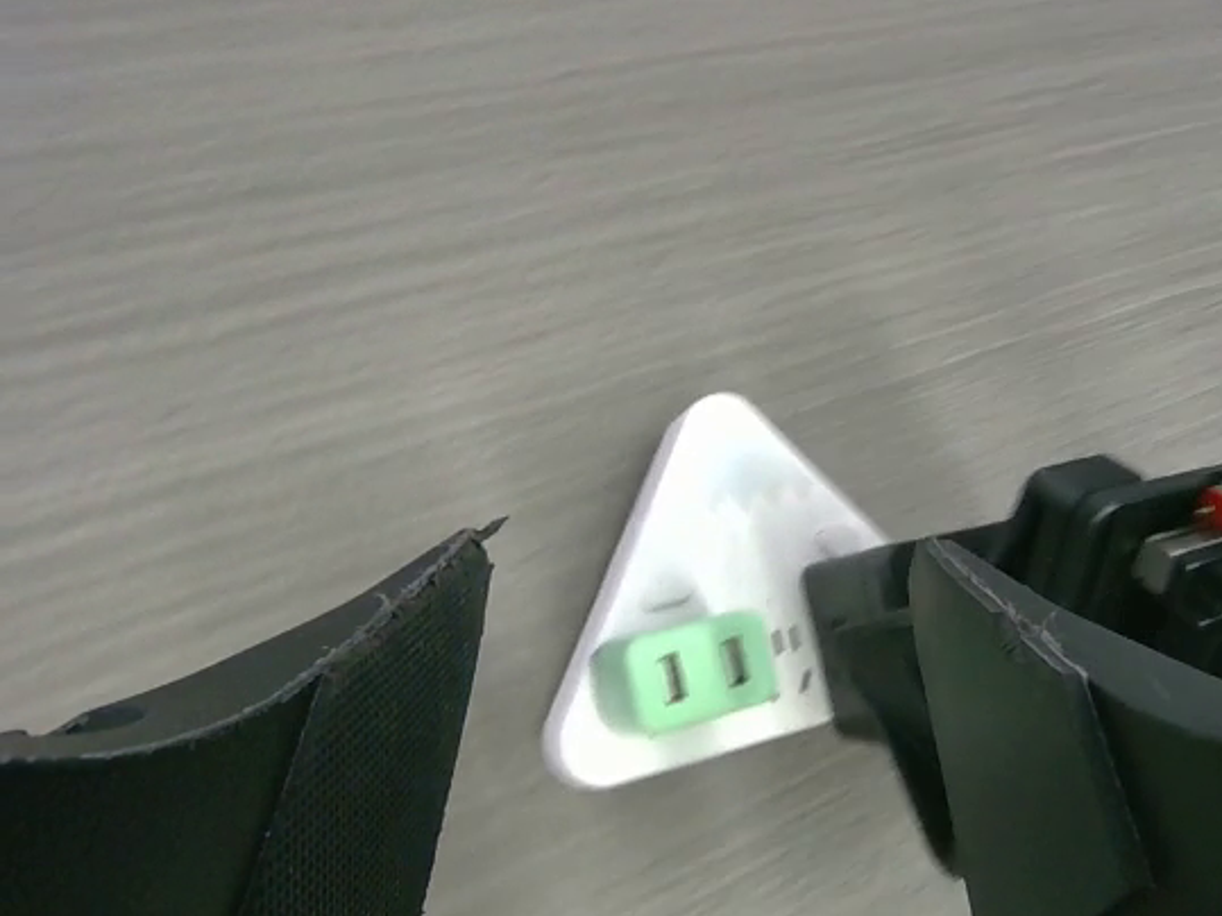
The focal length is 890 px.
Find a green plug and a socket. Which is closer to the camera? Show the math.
Green plug: at (685, 679), depth ~ 25.4 cm
Socket: at (713, 484), depth ~ 30.0 cm
Comparison: 25.4 < 30.0
Answer: green plug
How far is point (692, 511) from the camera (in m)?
0.30
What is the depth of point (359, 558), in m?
0.31
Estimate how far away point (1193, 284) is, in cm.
45.5
